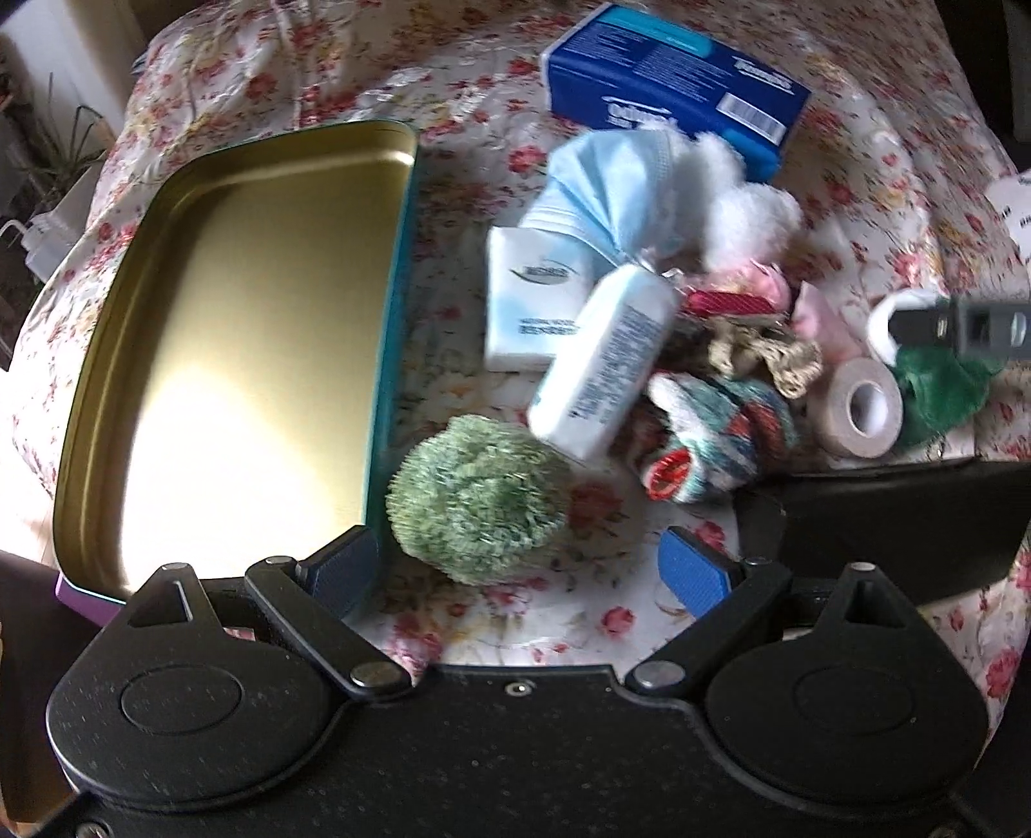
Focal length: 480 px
The green scrubber @ (481, 500) is roughly 6.4cm across.
The straight-line distance between the floral cloth @ (580, 619) and the green scrubber @ (481, 500) is 7.1cm.
From the viewpoint of this photo, the empty gold tin @ (245, 336) is 24.2cm away.
